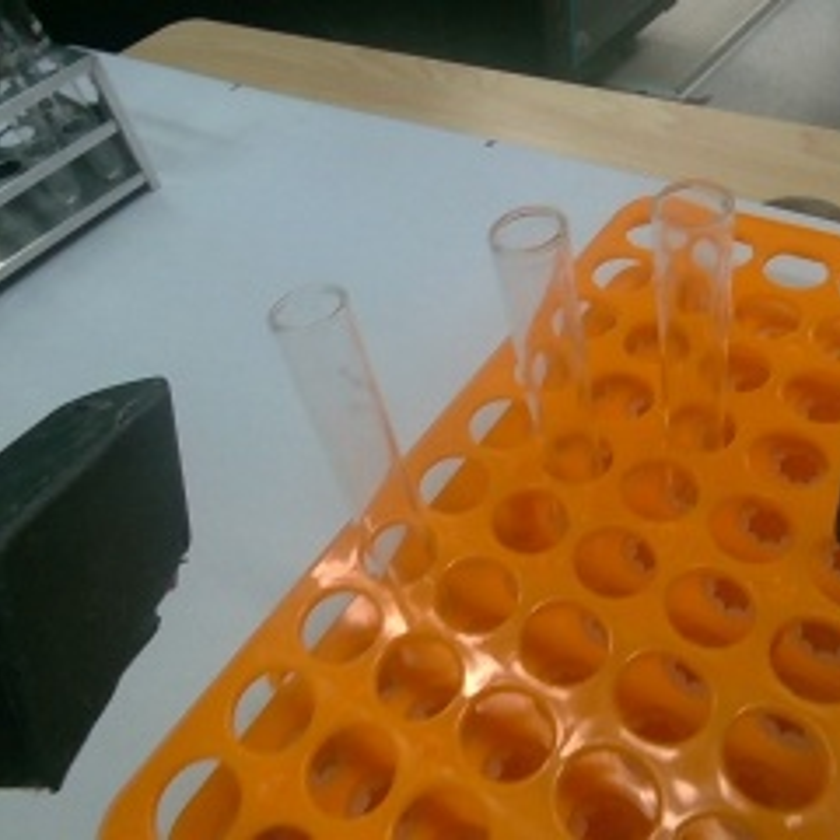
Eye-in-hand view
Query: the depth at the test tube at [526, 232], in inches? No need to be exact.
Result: 6 inches
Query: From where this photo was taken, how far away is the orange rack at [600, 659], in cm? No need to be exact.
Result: 16 centimetres
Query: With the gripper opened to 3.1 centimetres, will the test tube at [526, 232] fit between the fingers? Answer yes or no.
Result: Yes
